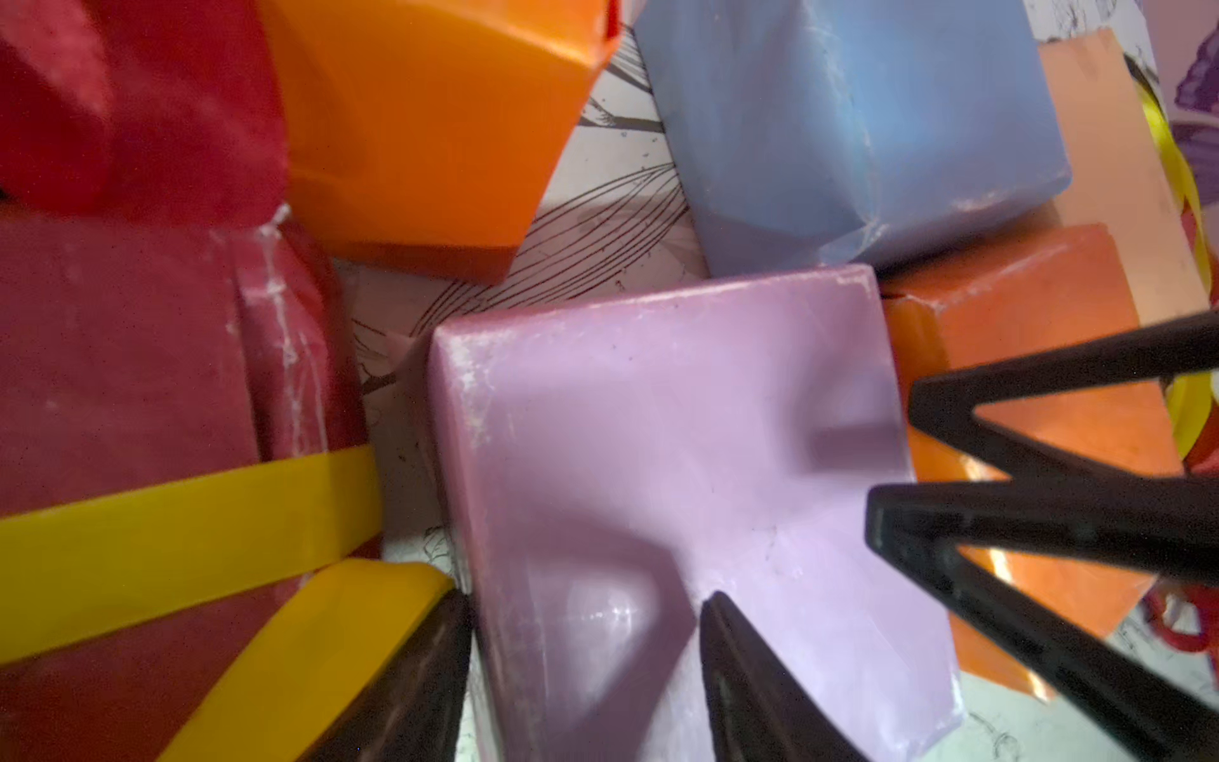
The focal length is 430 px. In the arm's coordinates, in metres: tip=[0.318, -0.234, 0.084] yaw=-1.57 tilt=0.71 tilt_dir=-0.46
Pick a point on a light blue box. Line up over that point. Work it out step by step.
Light blue box: at (844, 120)
Going straight down, the gripper lands at: (588, 615)
Offset right in the image ≈ 0.081 m
Offset up in the image ≈ 0.128 m
Image right, in the arm's axes = (cos(yaw), sin(yaw)) = (cos(-1.57), sin(-1.57)) = (0.001, -1.000)
Image up, in the arm's axes = (-sin(yaw), cos(yaw)) = (1.000, 0.001)
Move = offset right · image right + offset up · image up = 0.081 · (0.001, -1.000) + 0.128 · (1.000, 0.001) = (0.128, -0.081) m
New position = tip + move = (0.318, -0.234) + (0.128, -0.081) = (0.446, -0.315) m
Distance to move = √(0.128² + (-0.081)²) = 0.151 m
Lined up before the move (within 0.02 m)? 0.151 ≥ 0.02, so no
